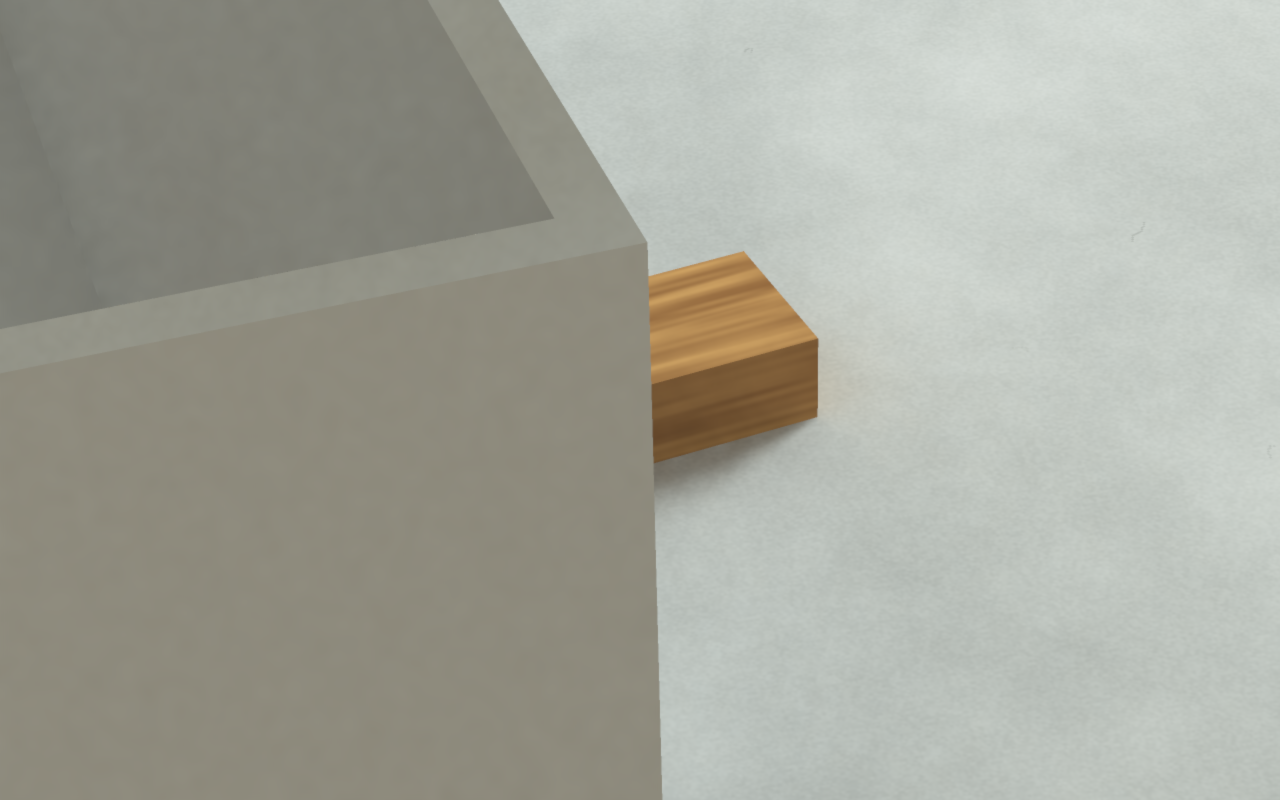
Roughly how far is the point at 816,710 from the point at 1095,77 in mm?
165

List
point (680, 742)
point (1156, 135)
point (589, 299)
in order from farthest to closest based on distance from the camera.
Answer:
1. point (1156, 135)
2. point (680, 742)
3. point (589, 299)

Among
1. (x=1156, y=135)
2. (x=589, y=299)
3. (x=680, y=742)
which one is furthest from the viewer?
(x=1156, y=135)

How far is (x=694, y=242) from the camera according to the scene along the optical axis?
530 millimetres

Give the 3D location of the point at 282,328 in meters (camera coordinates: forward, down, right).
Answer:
(0.216, -0.004, -0.022)

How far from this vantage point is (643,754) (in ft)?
0.81

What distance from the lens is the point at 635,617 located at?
9.40 inches

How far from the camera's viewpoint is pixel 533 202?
22.8 cm

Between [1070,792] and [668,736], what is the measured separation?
51 mm

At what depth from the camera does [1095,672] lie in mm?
446

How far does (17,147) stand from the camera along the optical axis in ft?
1.81

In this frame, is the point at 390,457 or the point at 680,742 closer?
the point at 390,457

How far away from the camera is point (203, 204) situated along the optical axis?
0.38 m

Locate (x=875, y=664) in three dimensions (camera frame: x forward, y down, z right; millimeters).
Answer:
(448, 34, 31)

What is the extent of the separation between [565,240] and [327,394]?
0.02 meters

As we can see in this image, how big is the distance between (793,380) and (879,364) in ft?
0.07

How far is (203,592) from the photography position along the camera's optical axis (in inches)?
8.87

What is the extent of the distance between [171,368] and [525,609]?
0.110 feet

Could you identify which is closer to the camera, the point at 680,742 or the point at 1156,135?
the point at 680,742

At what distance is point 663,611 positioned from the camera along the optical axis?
1.503 feet

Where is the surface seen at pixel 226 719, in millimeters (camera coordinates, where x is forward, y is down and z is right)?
(232, 22, -28)

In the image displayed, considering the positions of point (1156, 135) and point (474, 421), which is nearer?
point (474, 421)
